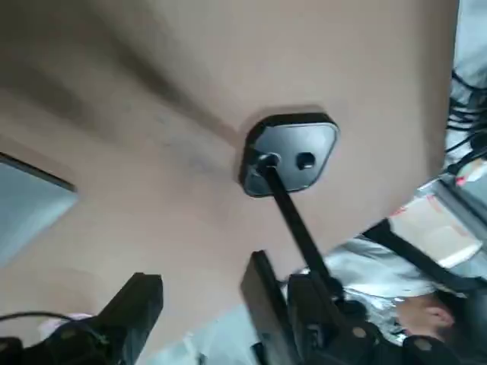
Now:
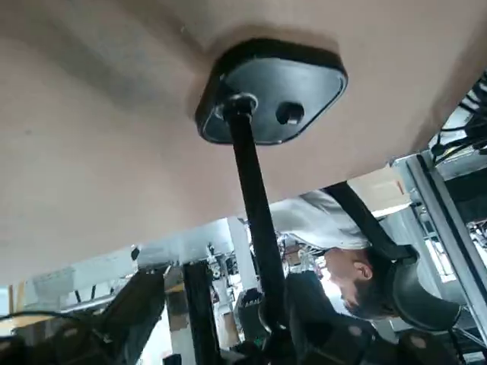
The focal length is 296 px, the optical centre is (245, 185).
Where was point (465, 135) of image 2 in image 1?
[470, 149]
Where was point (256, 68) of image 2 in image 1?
[271, 133]
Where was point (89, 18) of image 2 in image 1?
[171, 128]
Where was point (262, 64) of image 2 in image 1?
[274, 130]
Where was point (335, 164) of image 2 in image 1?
[363, 203]
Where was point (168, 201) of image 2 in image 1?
[228, 264]
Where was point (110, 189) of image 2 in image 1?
[182, 257]
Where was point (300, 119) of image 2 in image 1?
[314, 164]
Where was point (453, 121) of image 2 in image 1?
[452, 141]
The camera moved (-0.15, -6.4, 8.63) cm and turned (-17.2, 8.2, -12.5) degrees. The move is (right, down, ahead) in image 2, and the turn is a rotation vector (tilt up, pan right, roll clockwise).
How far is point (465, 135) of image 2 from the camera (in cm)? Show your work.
Same point in image 1: (470, 149)
Lens distortion: small
With the camera's turn undone = (470, 149) rotated by (17.2, -8.2, 12.5) degrees = (431, 107)
Disparity in x = 431 - 465 = -34 px
Pixels from centre = 431 - 245 = 186 px
Depth = (focal length * move right - pixels from centre * move ahead) / disparity = (296 * (-0.15) - 186 * 8.63) / (-34) = (-44.4 - 1605.18) / (-34) = -1649.58 / (-34) = 48.5 cm
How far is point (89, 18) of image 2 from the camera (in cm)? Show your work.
Same point in image 1: (171, 128)
Lens distortion: small
With the camera's turn undone = (171, 128) rotated by (17.2, -8.2, 12.5) degrees = (139, -2)
Disparity in x = 139 - 89 = 50 px
Pixels from centre = 139 - 245 = -106 px
Depth = (focal length * move right - pixels from centre * move ahead) / disparity = (296 * (-0.15) - (-106) * 8.63) / 50 = (-44.4 - (-914.78)) / 50 = 870.38 / 50 = 17.4 cm
